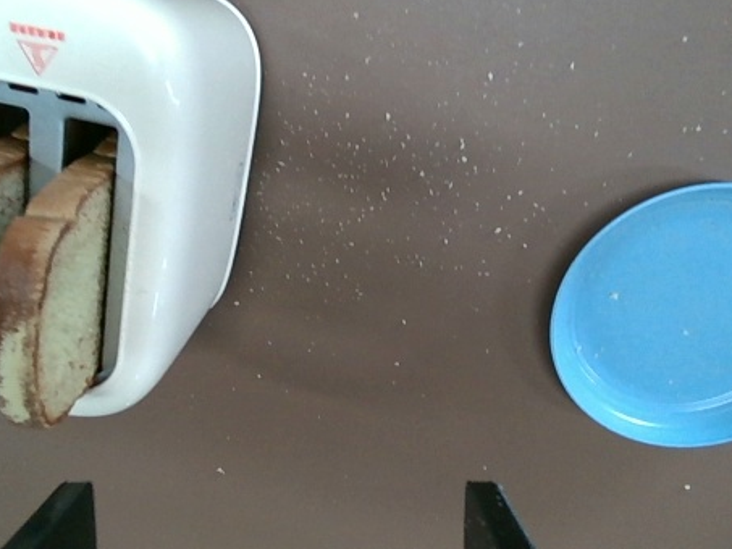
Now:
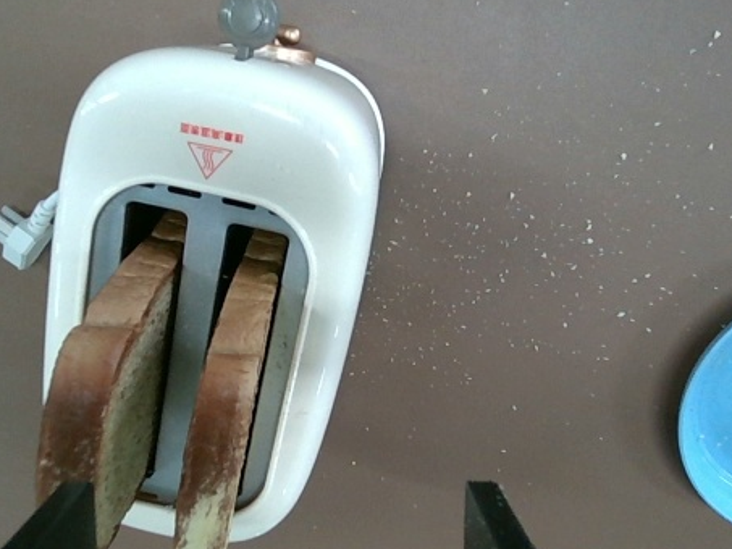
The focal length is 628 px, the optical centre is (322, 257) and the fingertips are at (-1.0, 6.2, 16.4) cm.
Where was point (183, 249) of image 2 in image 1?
[29, 142]
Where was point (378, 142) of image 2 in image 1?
[247, 60]
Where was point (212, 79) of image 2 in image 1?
out of view
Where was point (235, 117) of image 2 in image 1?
[56, 16]
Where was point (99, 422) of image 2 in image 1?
out of view
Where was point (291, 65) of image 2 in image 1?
out of view
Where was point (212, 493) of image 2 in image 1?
[14, 330]
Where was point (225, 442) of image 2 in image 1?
[22, 285]
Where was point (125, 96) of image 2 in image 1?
out of view
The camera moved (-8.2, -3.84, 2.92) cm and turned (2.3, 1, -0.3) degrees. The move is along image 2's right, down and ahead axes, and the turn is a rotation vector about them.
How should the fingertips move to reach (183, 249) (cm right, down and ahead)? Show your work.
Same point in image 1: (29, 142)
Lens distortion: small
With the camera's turn undone = (29, 142) rotated by (-2.3, -1, 0.3) degrees = (18, 165)
Shift in x = 18 − 183 = -165 px
Pixels from centre = 18 − 322 = -304 px
Depth = (focal length × move right − pixels from centre × move ahead) ÷ shift = (628 × (-8.2) − (-304) × 2.92) ÷ (-165) = (-5149.6 − (-887.68)) ÷ (-165) = -4261.92 ÷ (-165) = 25.8 cm
Right of the camera = (x − centre x) × depth ÷ focal length = (183 − 322) × 25.8 ÷ 628 = -5.7 cm
Down from the camera = (y − centre y) × depth ÷ focal length = (249 − 257) × 25.8 ÷ 628 = -0.3 cm
From the fingertips = (right, down, depth) − fingertips = (-5.7, -0.3, 25.8) − (-1.0, 6.2, 16.4) = (-4.7, -6.5, 9.4) cm
Between the fingers? no
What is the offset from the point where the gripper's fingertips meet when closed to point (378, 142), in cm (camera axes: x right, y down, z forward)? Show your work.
Same point in image 1: (247, 60)
Lens distortion: small
With the camera's turn undone = (247, 60) rotated by (-2.3, -1, 0.3) degrees = (238, 87)
Shift in x = 238 − 378 = -140 px
Pixels from centre = 238 − 322 = -84 px
Depth = (focal length × move right − pixels from centre × move ahead) ÷ shift = (628 × (-8.2) − (-84) × 2.92) ÷ (-140) = (-5149.6 − (-245.28)) ÷ (-140) = -4904.32 ÷ (-140) = 35.0 cm
Right of the camera = (x − centre x) × depth ÷ focal length = (378 − 322) × 35.0 ÷ 628 = 3.1 cm
Down from the camera = (y − centre y) × depth ÷ focal length = (142 − 257) × 35.0 ÷ 628 = -6.4 cm
From the fingertips = (right, down, depth) − fingertips = (3.1, -6.4, 35.0) − (-1.0, 6.2, 16.4) = (4.1, -12.6, 18.6) cm
Between the fingers? no
